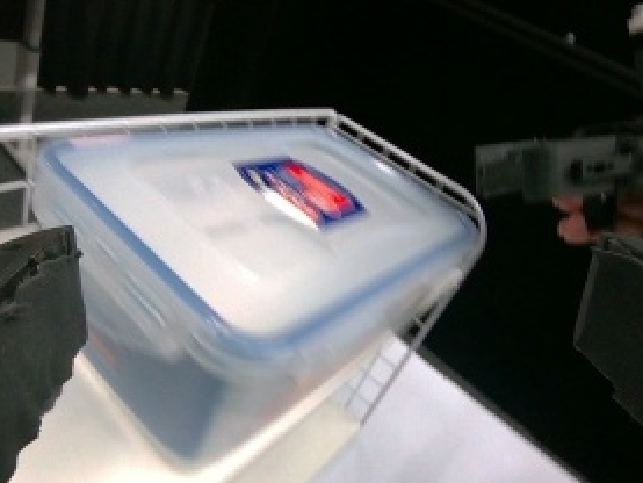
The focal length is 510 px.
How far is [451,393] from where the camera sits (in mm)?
593

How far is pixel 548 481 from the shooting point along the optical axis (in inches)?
21.14

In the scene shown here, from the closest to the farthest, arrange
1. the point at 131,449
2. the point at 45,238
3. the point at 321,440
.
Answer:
the point at 45,238
the point at 131,449
the point at 321,440

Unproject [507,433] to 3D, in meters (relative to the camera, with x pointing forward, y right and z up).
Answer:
(0.574, 0.203, -0.210)

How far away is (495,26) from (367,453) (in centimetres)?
94.7

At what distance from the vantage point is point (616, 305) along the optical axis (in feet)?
0.28

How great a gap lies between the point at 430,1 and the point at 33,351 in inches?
48.67

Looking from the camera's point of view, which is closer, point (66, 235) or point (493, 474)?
point (66, 235)

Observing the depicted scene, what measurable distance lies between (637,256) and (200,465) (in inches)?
5.94

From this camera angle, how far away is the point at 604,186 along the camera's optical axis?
0.717ft

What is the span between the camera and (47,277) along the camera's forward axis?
7.3cm

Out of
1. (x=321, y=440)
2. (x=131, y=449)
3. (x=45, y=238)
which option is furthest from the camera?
(x=321, y=440)

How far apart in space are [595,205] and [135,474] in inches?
10.29

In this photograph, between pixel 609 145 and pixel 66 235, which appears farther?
pixel 609 145

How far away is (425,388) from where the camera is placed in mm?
582

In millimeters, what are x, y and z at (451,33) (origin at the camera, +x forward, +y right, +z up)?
(1130, 286, 462)

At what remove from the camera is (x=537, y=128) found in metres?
1.08

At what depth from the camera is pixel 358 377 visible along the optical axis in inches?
21.44

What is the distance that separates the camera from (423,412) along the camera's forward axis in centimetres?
54.7

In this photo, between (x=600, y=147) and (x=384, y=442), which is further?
(x=384, y=442)

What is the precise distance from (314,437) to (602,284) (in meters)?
0.40

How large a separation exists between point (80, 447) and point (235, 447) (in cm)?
5.4

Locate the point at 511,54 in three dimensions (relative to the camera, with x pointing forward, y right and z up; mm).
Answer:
(1082, 398, 394)
